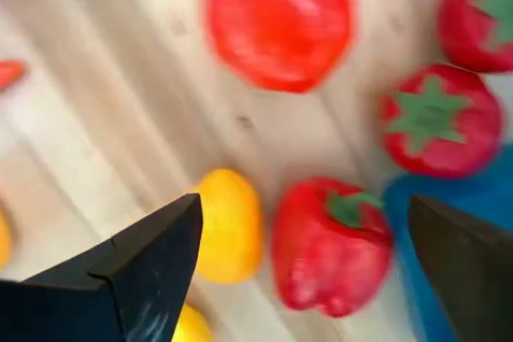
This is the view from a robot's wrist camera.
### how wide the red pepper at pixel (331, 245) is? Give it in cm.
7 centimetres.

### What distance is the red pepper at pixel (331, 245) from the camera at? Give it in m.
0.20 metres.

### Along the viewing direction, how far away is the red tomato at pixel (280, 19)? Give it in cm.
17 centimetres.

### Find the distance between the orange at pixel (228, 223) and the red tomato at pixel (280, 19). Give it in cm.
12 centimetres.

